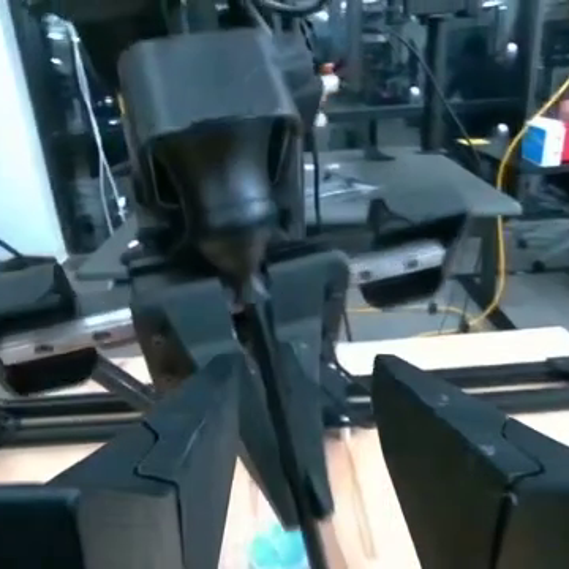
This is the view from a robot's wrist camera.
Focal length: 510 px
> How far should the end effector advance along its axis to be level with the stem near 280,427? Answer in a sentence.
The forward offset of the stem near 280,427 from the gripper's fingertips along the gripper's axis is 3 cm.
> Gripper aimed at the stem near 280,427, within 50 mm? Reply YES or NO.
YES
